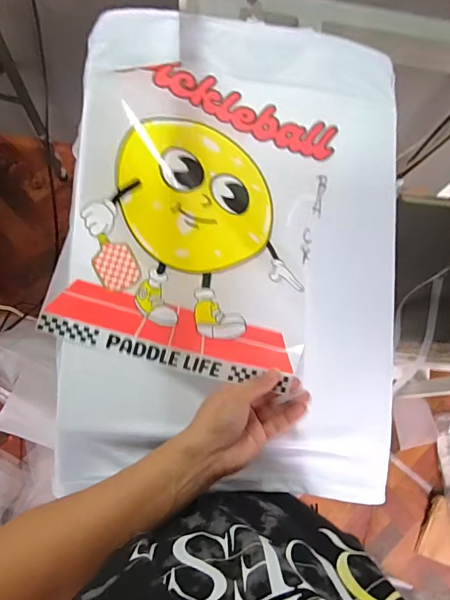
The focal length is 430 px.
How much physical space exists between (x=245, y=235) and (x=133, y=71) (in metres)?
0.229

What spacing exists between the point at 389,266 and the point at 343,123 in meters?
0.200

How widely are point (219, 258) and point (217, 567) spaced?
0.319 meters

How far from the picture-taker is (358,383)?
50.7 cm

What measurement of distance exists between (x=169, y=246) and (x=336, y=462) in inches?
12.70

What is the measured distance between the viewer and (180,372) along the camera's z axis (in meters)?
0.485

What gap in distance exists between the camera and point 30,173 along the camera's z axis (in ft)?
5.012

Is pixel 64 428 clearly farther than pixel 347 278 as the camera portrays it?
No

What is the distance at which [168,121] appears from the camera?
55.2 centimetres

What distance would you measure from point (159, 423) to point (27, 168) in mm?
1319

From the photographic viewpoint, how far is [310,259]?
1.822 feet

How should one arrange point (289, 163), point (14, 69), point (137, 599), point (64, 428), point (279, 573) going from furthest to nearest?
point (14, 69) → point (289, 163) → point (64, 428) → point (279, 573) → point (137, 599)

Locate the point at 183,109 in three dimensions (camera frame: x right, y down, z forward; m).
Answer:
(-0.049, -0.221, 0.565)

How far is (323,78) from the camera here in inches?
25.13

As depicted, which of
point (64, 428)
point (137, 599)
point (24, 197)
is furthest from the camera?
point (24, 197)

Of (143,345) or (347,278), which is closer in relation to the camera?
(143,345)

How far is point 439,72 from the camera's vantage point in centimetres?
123.0

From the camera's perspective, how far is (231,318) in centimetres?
49.5

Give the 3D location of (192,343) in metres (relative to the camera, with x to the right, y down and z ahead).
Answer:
(-0.038, 0.055, 0.496)

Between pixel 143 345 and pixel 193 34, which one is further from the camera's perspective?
pixel 193 34

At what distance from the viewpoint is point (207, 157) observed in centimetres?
55.2

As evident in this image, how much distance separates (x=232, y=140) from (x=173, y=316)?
0.781 feet

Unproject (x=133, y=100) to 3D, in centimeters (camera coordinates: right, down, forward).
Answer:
(-10.5, -22.1, 54.5)
